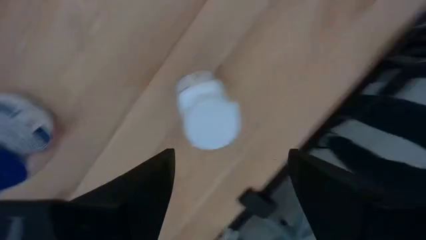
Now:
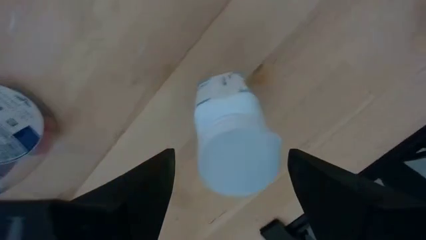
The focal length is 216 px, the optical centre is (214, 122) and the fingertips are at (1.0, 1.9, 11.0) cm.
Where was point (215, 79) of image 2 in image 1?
[189, 75]
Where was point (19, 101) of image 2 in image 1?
[29, 108]
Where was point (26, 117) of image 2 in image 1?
[37, 120]
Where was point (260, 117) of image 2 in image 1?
[224, 94]
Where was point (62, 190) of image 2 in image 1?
[66, 186]
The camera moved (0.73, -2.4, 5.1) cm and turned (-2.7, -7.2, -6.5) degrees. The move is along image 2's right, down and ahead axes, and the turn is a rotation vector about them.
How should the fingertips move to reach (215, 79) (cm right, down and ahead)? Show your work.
In image 1: (189, 75)
Lens distortion: small, but there's too little parallax to triangulate reliably
Estimated depth ≈ 15.7 cm
Right of the camera = (x − centre x) × depth / focal length = (215 − 214) × 15.7 / 216 = 0.1 cm
Down from the camera = (y − centre y) × depth / focal length = (79 − 122) × 15.7 / 216 = -3.1 cm
From the fingertips = (right, down, depth) − fingertips = (0.1, -3.1, 15.7) − (1.0, 1.9, 11.0) = (-0.9, -5.0, 4.7) cm
Between the fingers? no
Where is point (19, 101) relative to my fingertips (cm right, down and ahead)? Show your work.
In image 1: (29, 108)
Lens distortion: small
Without the rotation = (29, 108) rotated by (2.7, 7.2, 6.5) degrees = (74, 82)
Shift in x = 74 − 19 = 55 px
Pixels from centre = 74 − 214 = -140 px
Depth = (focal length × move right − pixels from centre × move ahead) / shift = (216 × 0.73 − (-140) × 5.1) / 55 = (157.68 − (-714)) / 55 = 871.68 / 55 = 15.8 cm
Right of the camera ≈ -14.4 cm
Down from the camera ≈ -1.5 cm
From the fingertips = (right, down, depth) − fingertips = (-14.4, -1.5, 15.8) − (1.0, 1.9, 11.0) = (-15.4, -3.4, 4.8) cm
Between the fingers? no
